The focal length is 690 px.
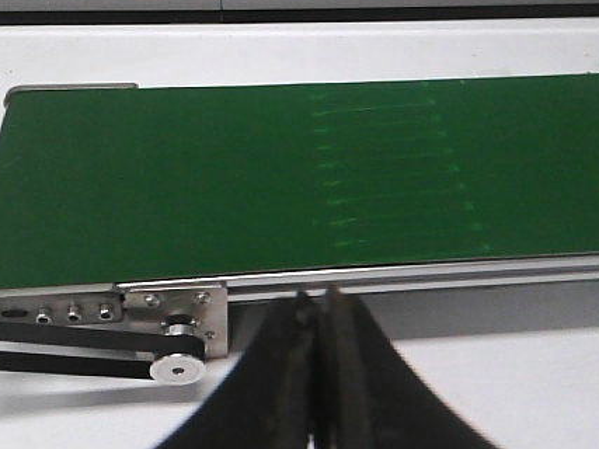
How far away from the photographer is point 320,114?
1.384 ft

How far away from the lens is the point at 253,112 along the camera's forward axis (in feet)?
1.38

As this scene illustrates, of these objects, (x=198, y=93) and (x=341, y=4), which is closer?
(x=198, y=93)

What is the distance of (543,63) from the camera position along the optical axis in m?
0.58

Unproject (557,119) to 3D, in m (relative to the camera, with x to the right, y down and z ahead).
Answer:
(0.161, -0.065, 0.425)

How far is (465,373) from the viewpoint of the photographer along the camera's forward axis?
0.39 metres

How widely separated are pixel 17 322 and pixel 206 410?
289mm

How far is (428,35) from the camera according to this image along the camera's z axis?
60.0cm

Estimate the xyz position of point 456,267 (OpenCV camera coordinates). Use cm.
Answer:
(8.1, 2.2, 35.4)

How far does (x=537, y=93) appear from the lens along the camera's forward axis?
0.44 metres

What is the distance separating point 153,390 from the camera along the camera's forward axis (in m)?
0.38

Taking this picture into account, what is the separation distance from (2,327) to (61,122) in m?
0.14

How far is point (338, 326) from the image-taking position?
0.305 ft

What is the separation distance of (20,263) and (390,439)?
312mm

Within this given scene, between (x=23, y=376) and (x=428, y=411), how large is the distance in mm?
354

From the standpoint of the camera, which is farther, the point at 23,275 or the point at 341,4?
the point at 341,4

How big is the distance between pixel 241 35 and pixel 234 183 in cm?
25.0

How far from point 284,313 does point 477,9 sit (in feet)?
1.93

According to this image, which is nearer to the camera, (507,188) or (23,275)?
(23,275)

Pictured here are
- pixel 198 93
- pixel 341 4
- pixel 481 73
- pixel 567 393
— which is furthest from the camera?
pixel 341 4

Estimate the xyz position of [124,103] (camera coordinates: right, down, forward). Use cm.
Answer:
(-10.8, -7.5, 42.2)

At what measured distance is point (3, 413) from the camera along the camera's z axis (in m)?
0.37

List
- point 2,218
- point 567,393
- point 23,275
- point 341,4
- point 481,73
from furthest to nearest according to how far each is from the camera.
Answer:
1. point 341,4
2. point 481,73
3. point 567,393
4. point 2,218
5. point 23,275
